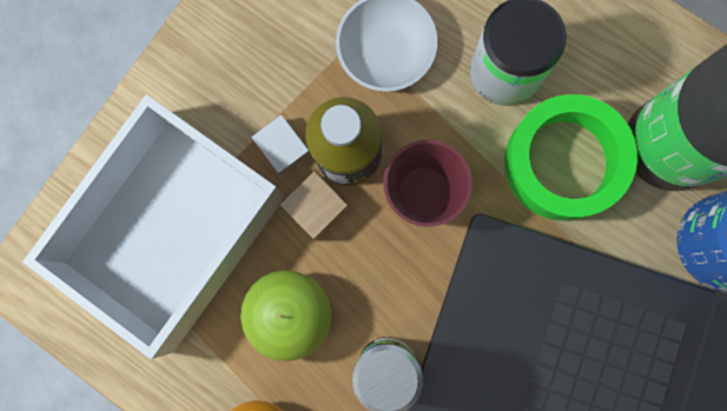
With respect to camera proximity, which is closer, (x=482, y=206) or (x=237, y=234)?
(x=237, y=234)

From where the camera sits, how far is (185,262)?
838mm

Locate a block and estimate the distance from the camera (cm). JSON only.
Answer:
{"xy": [281, 145], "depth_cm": 82.3}

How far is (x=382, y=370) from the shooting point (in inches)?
27.36

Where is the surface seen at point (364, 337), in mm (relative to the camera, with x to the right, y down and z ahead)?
(1, 119, 831)

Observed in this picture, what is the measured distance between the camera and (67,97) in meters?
1.683

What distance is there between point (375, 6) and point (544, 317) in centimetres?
32.0

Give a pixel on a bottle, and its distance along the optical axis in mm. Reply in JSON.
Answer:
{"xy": [345, 140], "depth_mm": 702}

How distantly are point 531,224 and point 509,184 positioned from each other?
0.041 meters

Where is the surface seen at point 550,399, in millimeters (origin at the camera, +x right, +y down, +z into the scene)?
(163, 169, 809)

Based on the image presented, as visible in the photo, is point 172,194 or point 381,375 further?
point 172,194

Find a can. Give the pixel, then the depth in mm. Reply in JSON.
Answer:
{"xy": [517, 50], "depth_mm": 728}

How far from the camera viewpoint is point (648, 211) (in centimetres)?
83.5

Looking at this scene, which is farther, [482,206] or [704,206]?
[482,206]

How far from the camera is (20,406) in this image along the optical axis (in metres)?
1.632

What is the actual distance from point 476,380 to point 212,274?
0.820 feet

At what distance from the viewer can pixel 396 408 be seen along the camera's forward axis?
2.271 feet

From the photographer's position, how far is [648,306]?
0.815 metres

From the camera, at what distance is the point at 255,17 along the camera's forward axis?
2.828 feet

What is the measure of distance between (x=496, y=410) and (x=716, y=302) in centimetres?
21.2
